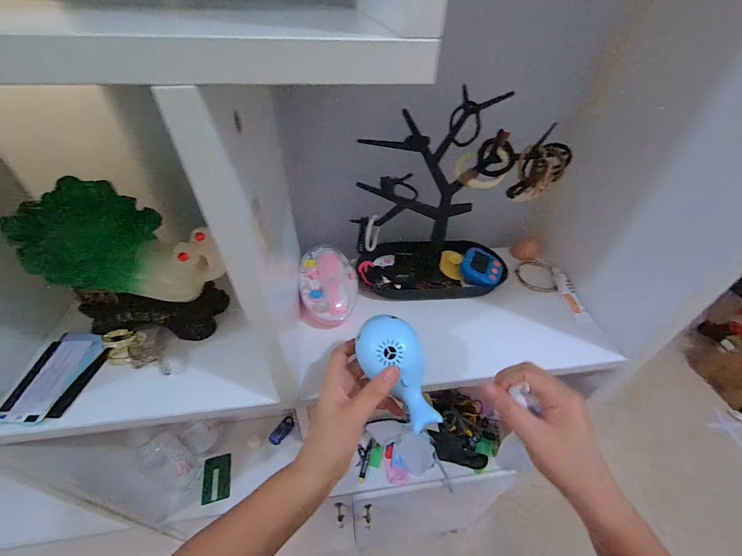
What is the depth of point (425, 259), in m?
0.379
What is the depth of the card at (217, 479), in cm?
66.2
